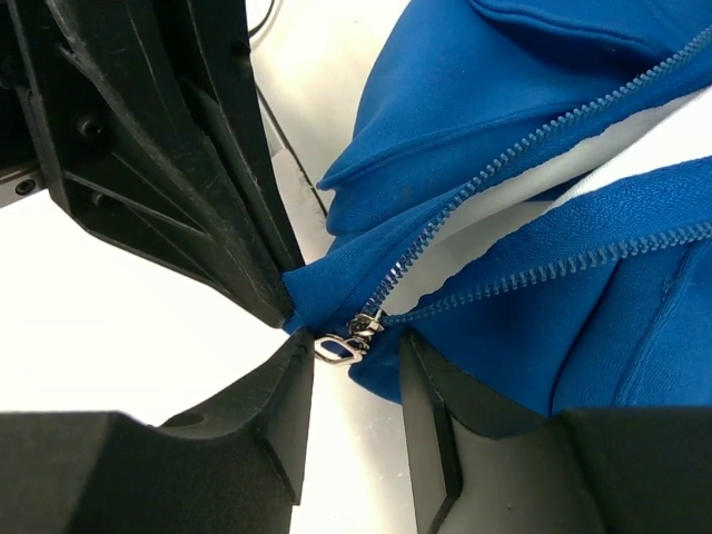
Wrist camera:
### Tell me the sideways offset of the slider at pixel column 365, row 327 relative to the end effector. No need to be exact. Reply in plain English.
Estimate: 3 mm to the right.

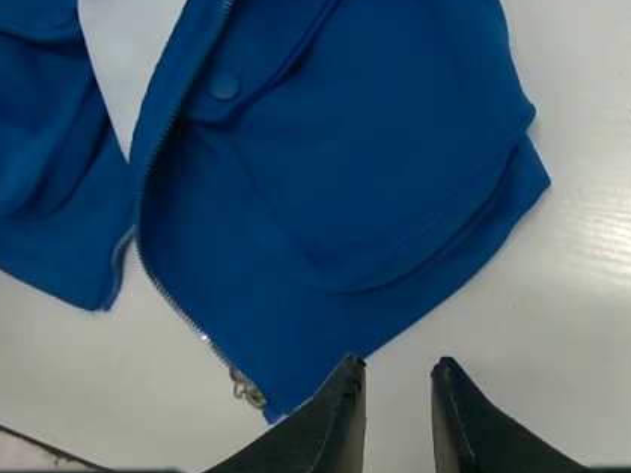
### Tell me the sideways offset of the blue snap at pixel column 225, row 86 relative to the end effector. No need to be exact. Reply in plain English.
Estimate: 71 mm to the left.

